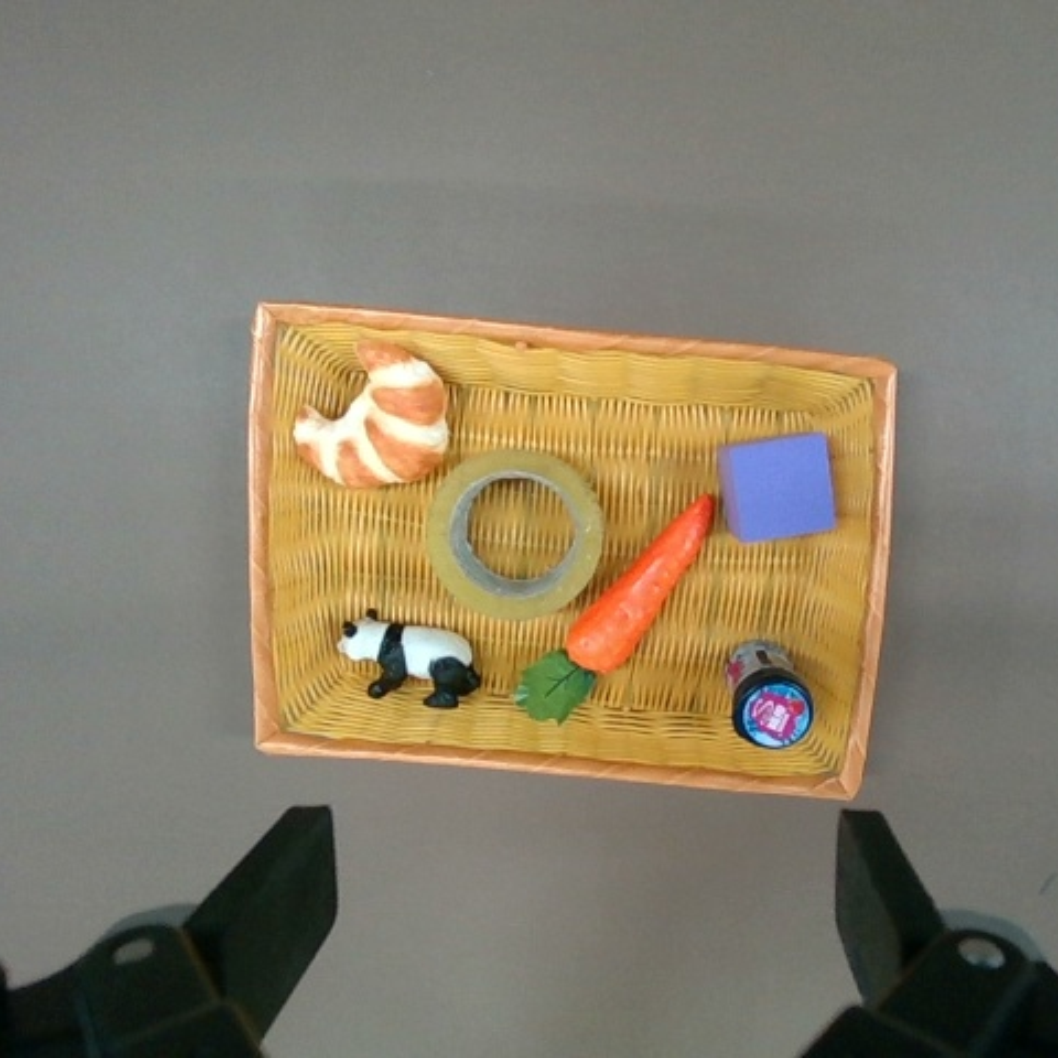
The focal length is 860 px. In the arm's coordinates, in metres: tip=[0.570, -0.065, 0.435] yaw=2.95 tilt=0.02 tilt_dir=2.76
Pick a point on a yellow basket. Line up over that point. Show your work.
Yellow basket: at (635, 408)
Spot straight below the gripper: (613, 570)
Offset right in the image: about 0.018 m
Offset up in the image: about 0.111 m
Image right, in the arm's axes = (cos(yaw), sin(yaw)) = (cos(2.95), sin(2.95)) = (-0.982, 0.190)
Image up, in the arm's axes = (-sin(yaw), cos(yaw)) = (-0.190, -0.982)
Move = offset right * image right + offset up * image up = 0.018 * (-0.982, 0.190) + 0.111 * (-0.190, -0.982) = (-0.039, -0.106) m
New position = tip + move = (0.570, -0.065) + (-0.039, -0.106) = (0.531, -0.171) m
Distance to move = sqrt((-0.039)^2 + (-0.106)^2) = 0.113 m
Lined up to begin with (within 0.02 m)? 0.113 >= 0.02, so no
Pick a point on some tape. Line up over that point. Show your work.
Tape: at (488, 594)
Spot straight below the gripper: (613, 570)
Offset right in the image: about -0.081 m
Offset up in the image: about -0.007 m
Image right, in the arm's axes = (cos(yaw), sin(yaw)) = (cos(2.95), sin(2.95)) = (-0.982, 0.190)
Image up, in the arm's axes = (-sin(yaw), cos(yaw)) = (-0.190, -0.982)
Move = offset right * image right + offset up * image up = -0.081 * (-0.982, 0.190) + (-0.007) * (-0.190, -0.982) = (0.081, -0.009) m
New position = tip + move = (0.570, -0.065) + (0.081, -0.009) = (0.651, -0.074) m
Distance to move = sqrt(0.081^2 + (-0.009)^2) = 0.081 m
Lined up to begin with (within 0.02 m)? 0.081 >= 0.02, so no
